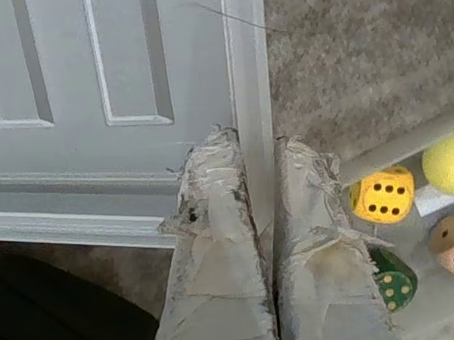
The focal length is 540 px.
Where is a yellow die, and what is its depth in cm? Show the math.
Pixel: (384, 194)
Opposite edges: (350, 194), (413, 194)
Size in the image = 413 - 350 = 63 px
True size ~ 6.1 cm
Depth = focal length * true size / size in the image = 540 * 6.1 / 63 = 52.3 cm
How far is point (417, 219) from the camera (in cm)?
57.4
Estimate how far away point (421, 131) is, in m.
0.52
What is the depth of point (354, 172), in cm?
50.7
